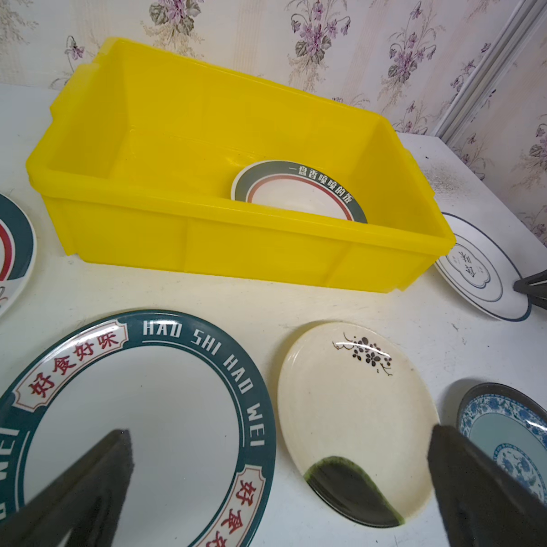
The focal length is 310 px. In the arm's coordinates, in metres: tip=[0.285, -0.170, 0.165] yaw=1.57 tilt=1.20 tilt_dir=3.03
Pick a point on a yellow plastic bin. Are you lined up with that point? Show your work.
Yellow plastic bin: pixel (230, 246)
Where the gripper would land if lowered vertically: (219, 507)
Gap right in the picture ~ -0.017 m (measured parallel to the ground, though from here the point appears right of the landing spot)
Gap up in the picture ~ 0.173 m
Picture right, in the arm's axes = (cos(yaw), sin(yaw)) = (cos(1.57), sin(1.57)) = (0.001, 1.000)
Picture up, in the arm's axes = (-sin(yaw), cos(yaw)) = (-1.000, 0.001)
Move = gap right * picture right + gap up * picture up = -0.017 * (0.001, 1.000) + 0.173 * (-1.000, 0.001) = (-0.173, -0.017) m
Target = tip + move = (0.285, -0.170) + (-0.173, -0.017) = (0.112, -0.187) m
Length of the move = sqrt((-0.173)**2 + (-0.017)**2) = 0.174 m
Lined up (within 0.02 m)? 0.174 >= 0.02, so no
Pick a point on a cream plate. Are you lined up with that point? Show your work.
Cream plate: pixel (353, 407)
Where the gripper would land if lowered vertically: (219, 507)
Gap right in the picture ~ 0.111 m
Gap up in the picture ~ 0.070 m
Picture right, in the arm's axes = (cos(yaw), sin(yaw)) = (cos(1.57), sin(1.57)) = (0.001, 1.000)
Picture up, in the arm's axes = (-sin(yaw), cos(yaw)) = (-1.000, 0.001)
Move = gap right * picture right + gap up * picture up = 0.111 * (0.001, 1.000) + 0.070 * (-1.000, 0.001) = (-0.070, 0.111) m
Target = tip + move = (0.285, -0.170) + (-0.070, 0.111) = (0.215, -0.059) m
Length of the move = sqrt((-0.070)**2 + 0.111**2) = 0.131 m
Lined up (within 0.02 m)? 0.131 >= 0.02, so no
